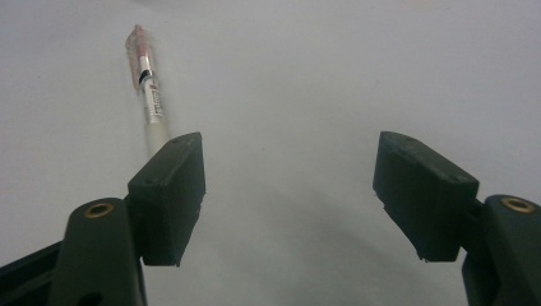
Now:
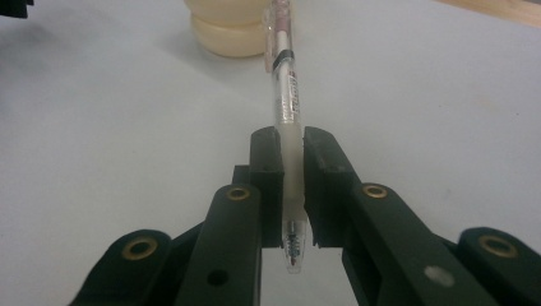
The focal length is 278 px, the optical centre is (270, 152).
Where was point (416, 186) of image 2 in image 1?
[344, 80]
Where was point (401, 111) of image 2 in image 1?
[331, 14]
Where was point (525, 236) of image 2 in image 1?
[447, 112]
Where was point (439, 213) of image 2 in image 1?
[366, 101]
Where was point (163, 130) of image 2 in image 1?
[74, 54]
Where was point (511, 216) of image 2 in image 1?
[435, 96]
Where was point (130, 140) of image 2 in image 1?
[35, 67]
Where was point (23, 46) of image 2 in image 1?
out of view
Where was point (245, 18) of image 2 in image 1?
out of view
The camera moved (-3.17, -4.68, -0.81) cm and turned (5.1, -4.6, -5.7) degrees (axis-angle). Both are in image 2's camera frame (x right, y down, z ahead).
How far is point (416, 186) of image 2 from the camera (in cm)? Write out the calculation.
Match in image 1: (344, 80)
Lens distortion: small
Without the rotation = (344, 80) rotated by (-5.1, 4.6, 5.7) degrees = (373, 113)
Parallax in y = 113 - 186 = -73 px
Pixels from centre = 113 - 152 = -39 px
Depth = (focal length × move down - pixels from centre × move ahead) / parallax = (278 × (-4.68) - (-39) × (-0.81)) / (-73) = (-1301.04 - 31.59) / (-73) = -1332.63 / (-73) = 18.3 cm
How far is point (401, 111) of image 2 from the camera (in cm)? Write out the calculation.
Match in image 1: (331, 14)
Lens distortion: small
Without the rotation = (331, 14) rotated by (-5.1, 4.6, 5.7) degrees = (364, 48)
Parallax in y = 48 - 111 = -63 px
Pixels from centre = 48 - 152 = -104 px
Depth = (focal length × move down - pixels from centre × move ahead) / parallax = (278 × (-4.68) - (-104) × (-0.81)) / (-63) = (-1301.04 - 84.24) / (-63) = -1385.28 / (-63) = 22.0 cm
